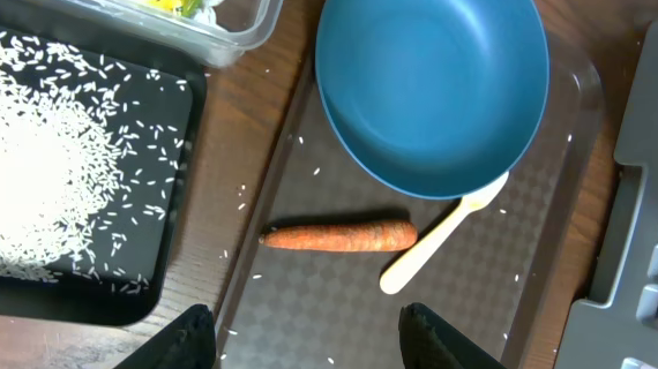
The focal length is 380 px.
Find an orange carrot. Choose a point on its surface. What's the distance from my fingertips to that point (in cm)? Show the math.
Where the fingertips would meet: pixel (300, 323), depth ~ 9.5 cm
Orange carrot: pixel (387, 235), depth ~ 30.8 cm
Ahead = object depth - fingertip depth = 30.8 - 9.5 = 21.3 cm
Right of the fingertips ~ 6.9 cm
Down from the fingertips ~ 0.3 cm
Straight-line distance = sqrt(ahead**2 + right**2 + down**2) = sqrt(21.3**2 + 6.9**2 + 0.3**2) = 22.4 cm
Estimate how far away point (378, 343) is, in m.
0.34
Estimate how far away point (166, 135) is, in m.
0.28
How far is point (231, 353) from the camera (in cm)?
30.2
